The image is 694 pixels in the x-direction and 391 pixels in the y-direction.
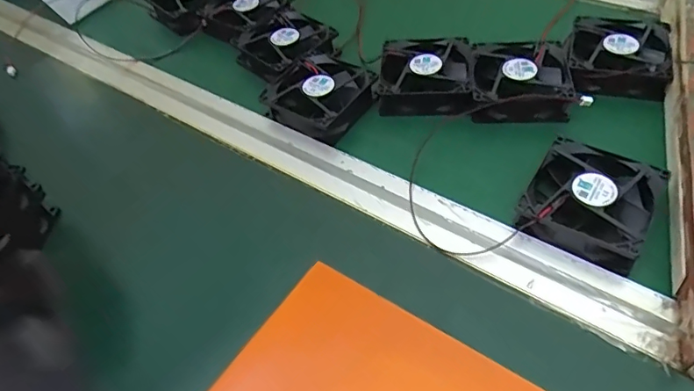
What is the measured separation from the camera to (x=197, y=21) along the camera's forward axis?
0.570 metres

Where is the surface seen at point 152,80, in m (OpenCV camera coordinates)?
(-0.213, -0.126, 0.565)

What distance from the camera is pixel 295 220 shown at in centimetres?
66.4

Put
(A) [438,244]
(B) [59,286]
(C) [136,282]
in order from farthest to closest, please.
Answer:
(C) [136,282] → (B) [59,286] → (A) [438,244]

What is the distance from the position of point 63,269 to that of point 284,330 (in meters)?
0.278

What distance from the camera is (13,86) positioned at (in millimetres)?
557

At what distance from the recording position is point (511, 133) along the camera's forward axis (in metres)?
0.440

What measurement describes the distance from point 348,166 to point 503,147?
5.52 inches

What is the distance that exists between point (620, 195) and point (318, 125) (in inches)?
9.20

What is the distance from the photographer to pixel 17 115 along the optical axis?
1.902ft

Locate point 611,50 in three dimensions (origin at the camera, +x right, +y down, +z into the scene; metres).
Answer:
(0.226, -0.124, 0.432)

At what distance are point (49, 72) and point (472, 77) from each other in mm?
463

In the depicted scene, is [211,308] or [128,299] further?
[211,308]

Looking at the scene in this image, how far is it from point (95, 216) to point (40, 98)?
232 mm

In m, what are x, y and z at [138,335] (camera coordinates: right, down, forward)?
(-0.248, 0.166, 0.613)

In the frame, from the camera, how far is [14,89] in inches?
22.10

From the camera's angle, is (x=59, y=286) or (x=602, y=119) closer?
(x=602, y=119)

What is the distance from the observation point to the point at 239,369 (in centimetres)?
29.4

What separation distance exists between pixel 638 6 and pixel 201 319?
61.0 centimetres

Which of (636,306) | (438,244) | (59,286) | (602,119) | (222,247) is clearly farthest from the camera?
(222,247)

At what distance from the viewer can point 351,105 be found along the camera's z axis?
43.6cm

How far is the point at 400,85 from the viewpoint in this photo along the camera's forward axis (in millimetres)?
440

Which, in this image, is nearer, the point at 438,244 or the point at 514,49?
the point at 438,244
